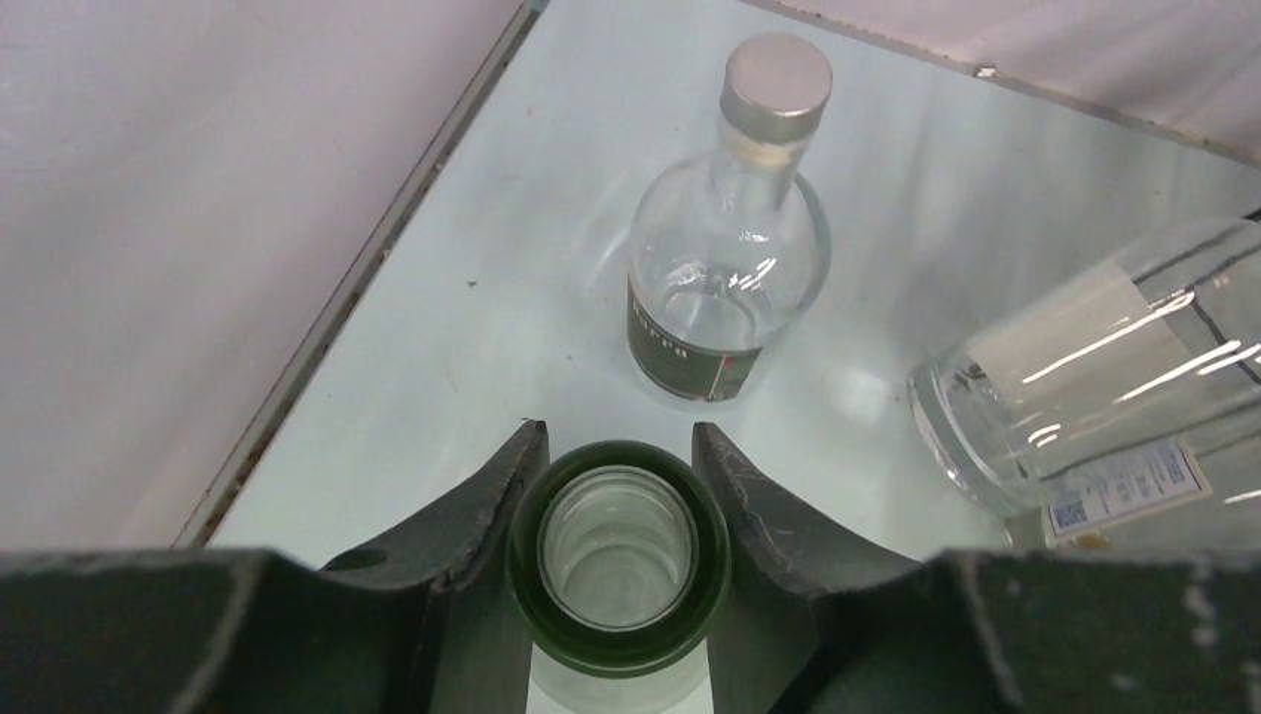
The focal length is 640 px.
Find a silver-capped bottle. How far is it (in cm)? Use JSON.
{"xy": [729, 229], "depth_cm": 25.8}
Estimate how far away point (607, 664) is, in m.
0.096
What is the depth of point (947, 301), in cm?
43.0
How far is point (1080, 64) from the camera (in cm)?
48.9
